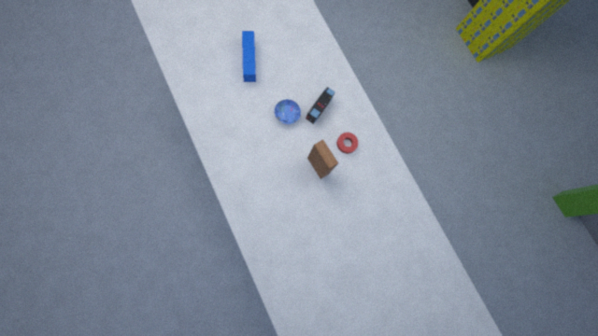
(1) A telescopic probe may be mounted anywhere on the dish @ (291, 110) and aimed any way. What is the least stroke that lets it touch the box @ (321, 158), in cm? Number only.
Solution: 12.1
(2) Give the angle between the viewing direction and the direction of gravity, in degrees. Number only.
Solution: 16
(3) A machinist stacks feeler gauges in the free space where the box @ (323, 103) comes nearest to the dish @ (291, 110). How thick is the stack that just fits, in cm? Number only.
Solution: 1.9
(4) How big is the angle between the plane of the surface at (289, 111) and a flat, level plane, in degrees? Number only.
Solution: 1
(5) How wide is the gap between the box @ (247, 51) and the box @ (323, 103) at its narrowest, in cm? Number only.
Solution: 21.3
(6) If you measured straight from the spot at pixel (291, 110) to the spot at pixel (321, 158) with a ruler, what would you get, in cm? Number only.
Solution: 25.5
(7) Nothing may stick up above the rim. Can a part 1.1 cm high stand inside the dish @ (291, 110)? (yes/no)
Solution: yes
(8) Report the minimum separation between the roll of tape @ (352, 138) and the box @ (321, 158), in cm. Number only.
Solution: 7.7
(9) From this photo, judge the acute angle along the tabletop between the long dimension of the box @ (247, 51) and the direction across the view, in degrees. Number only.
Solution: 86
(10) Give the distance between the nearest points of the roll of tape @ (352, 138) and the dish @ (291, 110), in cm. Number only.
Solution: 14.5
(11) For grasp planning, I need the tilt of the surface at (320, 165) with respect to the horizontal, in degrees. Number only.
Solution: 90
